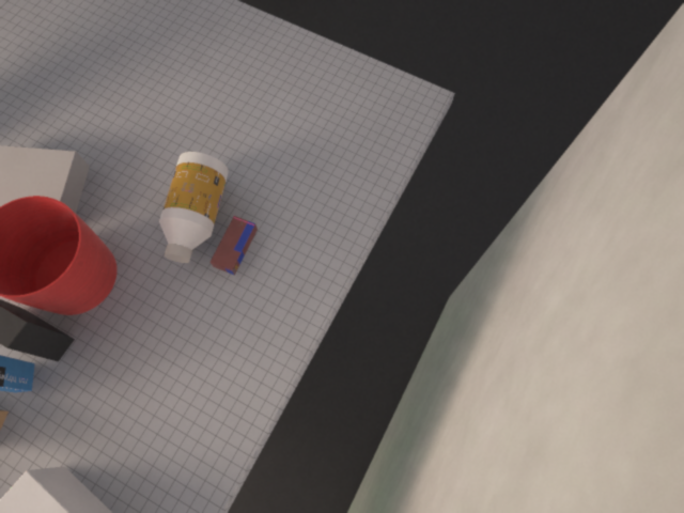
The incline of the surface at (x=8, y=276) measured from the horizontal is 86°.
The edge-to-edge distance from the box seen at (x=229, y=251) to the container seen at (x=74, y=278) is 4.7 in.
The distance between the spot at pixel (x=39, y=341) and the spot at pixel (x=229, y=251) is 8.9 in.
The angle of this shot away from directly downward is 20°.
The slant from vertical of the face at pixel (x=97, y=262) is 4°.
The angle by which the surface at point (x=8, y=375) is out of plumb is 0°.
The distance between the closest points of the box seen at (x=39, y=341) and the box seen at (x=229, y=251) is 7.2 in.
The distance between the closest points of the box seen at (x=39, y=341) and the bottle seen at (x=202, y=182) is 5.6 in.
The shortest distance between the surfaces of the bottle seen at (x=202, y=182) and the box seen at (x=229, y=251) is 0.5 in.
